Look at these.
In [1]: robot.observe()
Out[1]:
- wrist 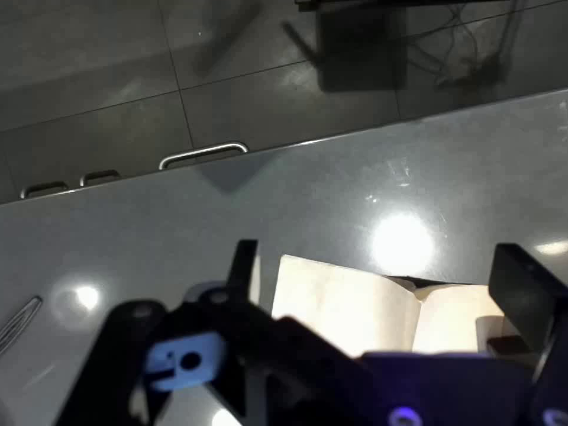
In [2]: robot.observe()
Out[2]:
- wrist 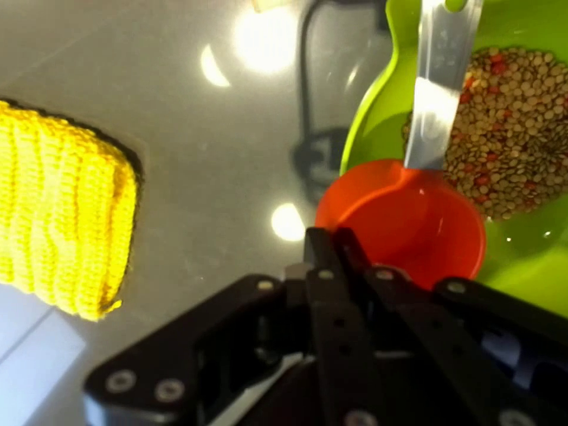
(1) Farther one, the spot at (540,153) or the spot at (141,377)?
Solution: the spot at (540,153)
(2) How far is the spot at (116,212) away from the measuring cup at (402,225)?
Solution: 25.4 cm
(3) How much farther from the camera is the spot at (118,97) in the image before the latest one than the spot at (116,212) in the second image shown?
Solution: 83.5 cm
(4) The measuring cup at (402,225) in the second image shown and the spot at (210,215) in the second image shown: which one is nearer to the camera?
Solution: the measuring cup at (402,225) in the second image shown
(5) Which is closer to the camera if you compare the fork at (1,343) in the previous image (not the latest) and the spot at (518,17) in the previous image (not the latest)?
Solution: the fork at (1,343) in the previous image (not the latest)
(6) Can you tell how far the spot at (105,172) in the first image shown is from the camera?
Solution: 123.3 cm
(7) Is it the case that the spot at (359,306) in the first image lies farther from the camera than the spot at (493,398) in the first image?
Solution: yes
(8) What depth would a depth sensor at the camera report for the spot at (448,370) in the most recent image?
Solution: 8.6 cm
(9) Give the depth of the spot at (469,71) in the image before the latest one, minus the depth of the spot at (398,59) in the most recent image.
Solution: 85.5 cm
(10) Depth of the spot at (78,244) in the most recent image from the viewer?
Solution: 36.3 cm
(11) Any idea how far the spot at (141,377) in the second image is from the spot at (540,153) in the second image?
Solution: 28.5 cm
